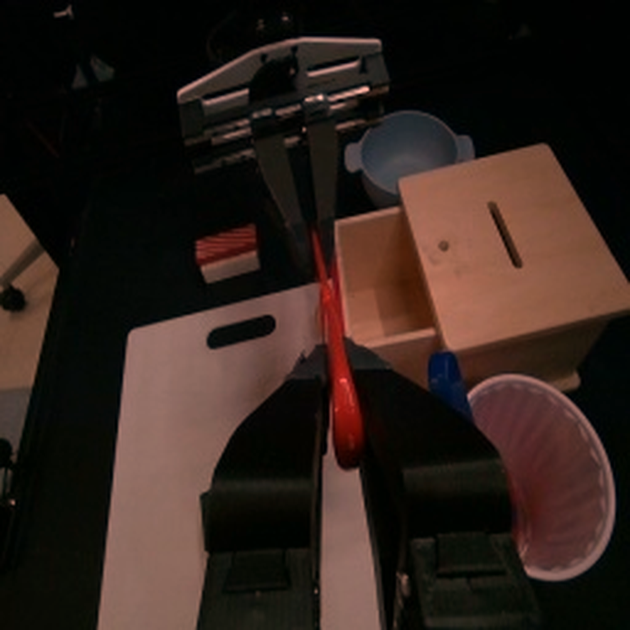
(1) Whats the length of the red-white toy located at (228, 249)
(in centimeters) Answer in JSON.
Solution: {"result_cm": 7.5}
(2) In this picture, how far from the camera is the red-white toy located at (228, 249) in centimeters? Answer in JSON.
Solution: {"result_cm": 48.1}
